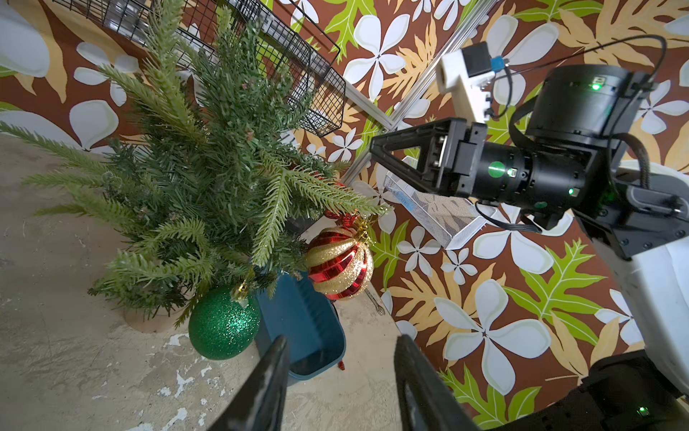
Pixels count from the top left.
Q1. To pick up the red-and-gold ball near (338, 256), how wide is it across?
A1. 6.6 centimetres

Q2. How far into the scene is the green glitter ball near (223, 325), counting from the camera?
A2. 19.2 centimetres

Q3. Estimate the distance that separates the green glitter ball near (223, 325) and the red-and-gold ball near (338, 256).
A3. 11.1 centimetres

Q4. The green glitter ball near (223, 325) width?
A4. 5.3 centimetres

